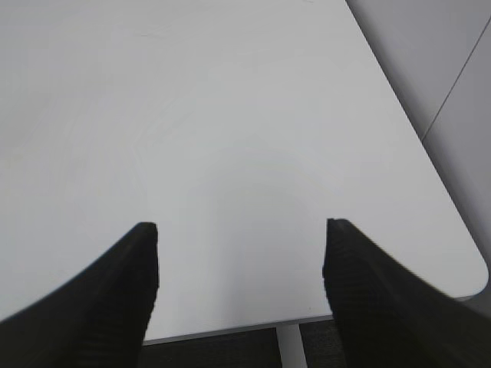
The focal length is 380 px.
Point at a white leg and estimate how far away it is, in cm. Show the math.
Position in the image: (290, 345)
Edges: (279, 348), (302, 344)
Span in pixels = √((302 − 279)² + (348 − 344)²) = 23 px
Physical span ≈ 5.4 cm
Depth = focal length × physical span ÷ span in pixels = 380 × 5.4 ÷ 23 = 89.2 cm
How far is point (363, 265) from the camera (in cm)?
8.9
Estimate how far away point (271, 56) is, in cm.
52.6
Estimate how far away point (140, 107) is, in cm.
47.2
